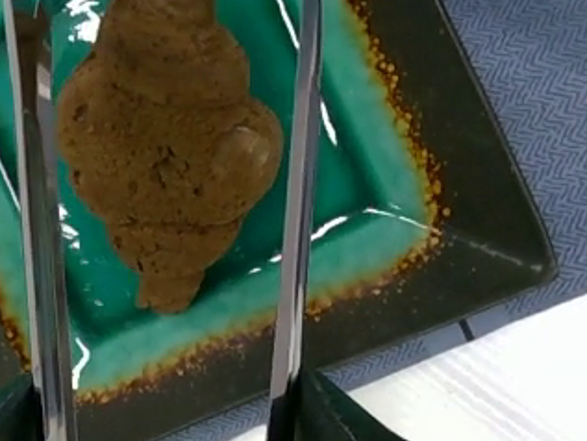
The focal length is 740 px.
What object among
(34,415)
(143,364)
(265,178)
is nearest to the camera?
(34,415)

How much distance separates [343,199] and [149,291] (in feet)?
0.239

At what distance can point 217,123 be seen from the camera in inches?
8.04

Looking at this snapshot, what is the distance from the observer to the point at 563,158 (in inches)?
9.66

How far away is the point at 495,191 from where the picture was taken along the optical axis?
24.1 centimetres

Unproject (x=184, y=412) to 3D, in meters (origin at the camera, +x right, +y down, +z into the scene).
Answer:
(-0.039, 0.069, 0.257)

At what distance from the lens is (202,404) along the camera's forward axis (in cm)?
25.7

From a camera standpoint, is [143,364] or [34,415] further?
[143,364]

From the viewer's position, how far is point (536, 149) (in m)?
0.246

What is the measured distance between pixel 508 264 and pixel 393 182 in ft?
0.146

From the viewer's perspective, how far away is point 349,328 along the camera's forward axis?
9.90 inches

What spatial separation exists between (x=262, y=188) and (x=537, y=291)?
10.1 centimetres

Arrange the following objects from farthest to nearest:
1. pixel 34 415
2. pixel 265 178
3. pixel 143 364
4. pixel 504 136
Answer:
1. pixel 143 364
2. pixel 504 136
3. pixel 265 178
4. pixel 34 415

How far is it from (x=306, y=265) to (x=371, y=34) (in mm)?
77

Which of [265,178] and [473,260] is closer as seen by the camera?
[265,178]

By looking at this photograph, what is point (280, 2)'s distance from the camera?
0.250 m

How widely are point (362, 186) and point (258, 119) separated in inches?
2.13

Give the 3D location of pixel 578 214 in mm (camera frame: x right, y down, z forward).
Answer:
(89, -1, 245)

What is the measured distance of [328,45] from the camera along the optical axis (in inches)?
9.69

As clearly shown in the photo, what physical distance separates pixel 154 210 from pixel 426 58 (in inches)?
3.84

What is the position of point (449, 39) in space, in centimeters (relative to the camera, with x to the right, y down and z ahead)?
(4.6, -5.4, 23.7)

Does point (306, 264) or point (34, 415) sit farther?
point (306, 264)

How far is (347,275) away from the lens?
252 mm
